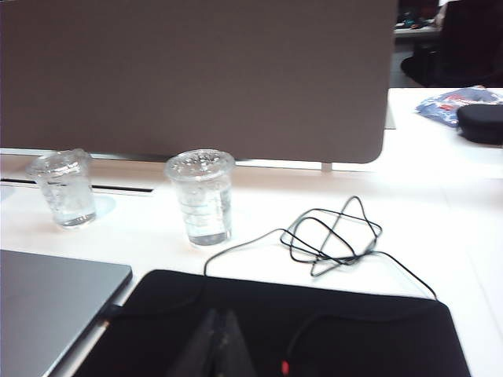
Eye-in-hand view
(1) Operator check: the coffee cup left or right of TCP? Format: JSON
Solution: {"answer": "left"}
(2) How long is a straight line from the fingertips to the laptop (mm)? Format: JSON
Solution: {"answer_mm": 398}
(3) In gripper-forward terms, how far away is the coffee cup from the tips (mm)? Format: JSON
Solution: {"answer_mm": 325}
